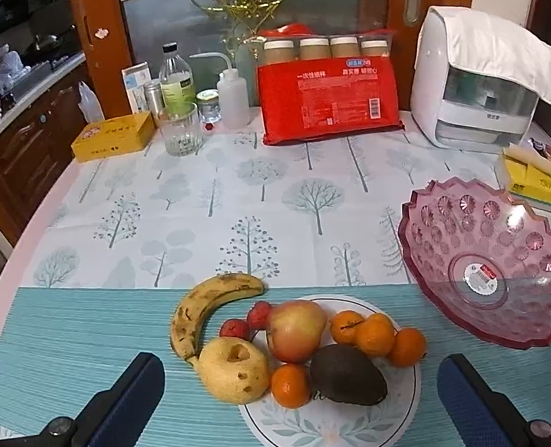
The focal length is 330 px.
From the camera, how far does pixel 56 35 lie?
4.856 ft

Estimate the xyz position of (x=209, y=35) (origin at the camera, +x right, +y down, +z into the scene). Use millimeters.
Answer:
(-157, -443, 676)

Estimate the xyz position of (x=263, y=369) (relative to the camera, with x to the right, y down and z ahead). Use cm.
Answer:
(-1.3, 13.8, 29.2)

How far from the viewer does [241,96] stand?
0.657 m

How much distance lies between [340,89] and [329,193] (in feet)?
0.717

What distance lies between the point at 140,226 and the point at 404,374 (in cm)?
43.5

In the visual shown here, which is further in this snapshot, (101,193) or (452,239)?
(101,193)

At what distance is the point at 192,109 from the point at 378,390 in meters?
0.648

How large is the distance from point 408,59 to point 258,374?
2.375 feet

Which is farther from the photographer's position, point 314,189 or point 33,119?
point 33,119

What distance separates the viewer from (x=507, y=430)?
5.5cm

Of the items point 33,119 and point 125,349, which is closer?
point 125,349

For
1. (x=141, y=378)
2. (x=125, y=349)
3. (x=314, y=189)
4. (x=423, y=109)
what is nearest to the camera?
(x=141, y=378)

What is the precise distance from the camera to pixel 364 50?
58.6 centimetres

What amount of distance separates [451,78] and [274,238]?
17.12 inches

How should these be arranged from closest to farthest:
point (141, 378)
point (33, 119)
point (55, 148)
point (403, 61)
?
point (141, 378) < point (403, 61) < point (33, 119) < point (55, 148)

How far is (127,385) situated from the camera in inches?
3.31

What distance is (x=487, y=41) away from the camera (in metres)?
0.439

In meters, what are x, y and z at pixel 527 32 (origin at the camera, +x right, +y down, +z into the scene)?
(0.486, -0.410, 0.434)

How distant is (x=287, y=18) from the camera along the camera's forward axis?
64.4cm

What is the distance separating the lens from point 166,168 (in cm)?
61.1

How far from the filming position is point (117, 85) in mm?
732

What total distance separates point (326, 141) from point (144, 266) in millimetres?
416
